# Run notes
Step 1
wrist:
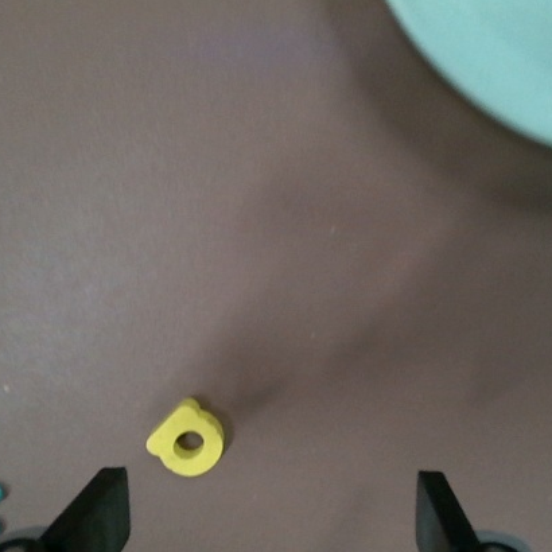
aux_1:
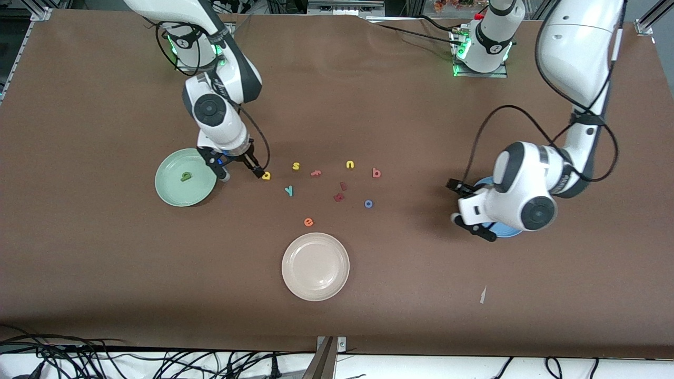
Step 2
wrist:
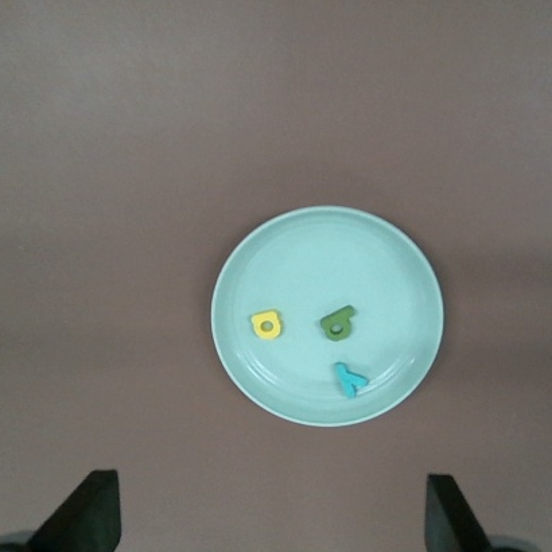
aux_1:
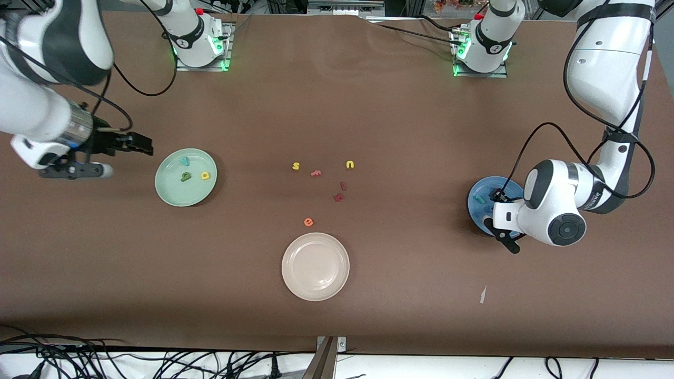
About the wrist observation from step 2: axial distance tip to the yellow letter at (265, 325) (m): 0.31
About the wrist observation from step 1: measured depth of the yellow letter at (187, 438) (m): 0.20
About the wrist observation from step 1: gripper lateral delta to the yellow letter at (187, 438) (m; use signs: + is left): 0.04
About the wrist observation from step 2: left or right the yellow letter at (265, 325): left
